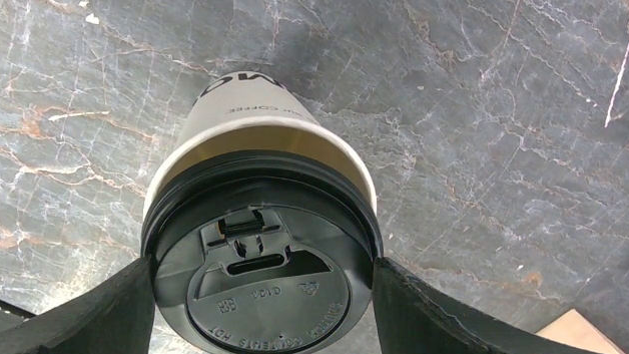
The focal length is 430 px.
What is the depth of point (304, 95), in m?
0.25
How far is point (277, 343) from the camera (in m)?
0.17
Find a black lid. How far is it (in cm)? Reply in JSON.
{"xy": [260, 236], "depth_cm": 13.7}
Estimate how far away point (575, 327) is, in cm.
38.5
